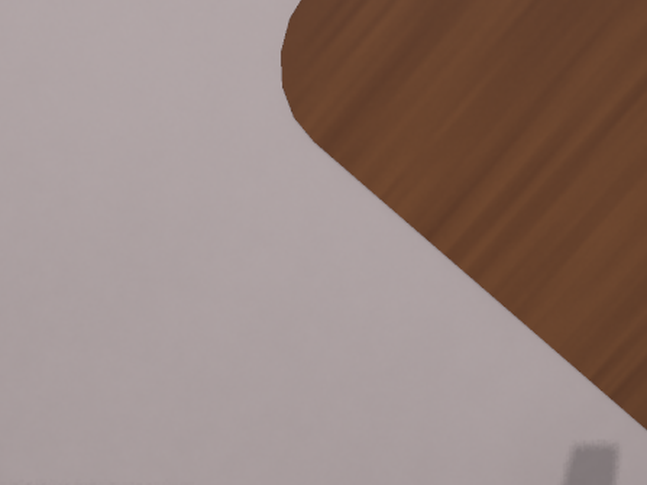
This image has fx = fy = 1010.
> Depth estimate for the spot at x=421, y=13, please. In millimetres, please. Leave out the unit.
154
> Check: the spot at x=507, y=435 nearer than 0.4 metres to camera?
yes
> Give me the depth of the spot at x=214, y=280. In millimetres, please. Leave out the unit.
158
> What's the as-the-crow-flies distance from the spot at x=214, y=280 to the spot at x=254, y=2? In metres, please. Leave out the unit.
0.043
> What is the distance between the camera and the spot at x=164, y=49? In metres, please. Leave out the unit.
0.145
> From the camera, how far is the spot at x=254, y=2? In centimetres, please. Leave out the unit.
14.6
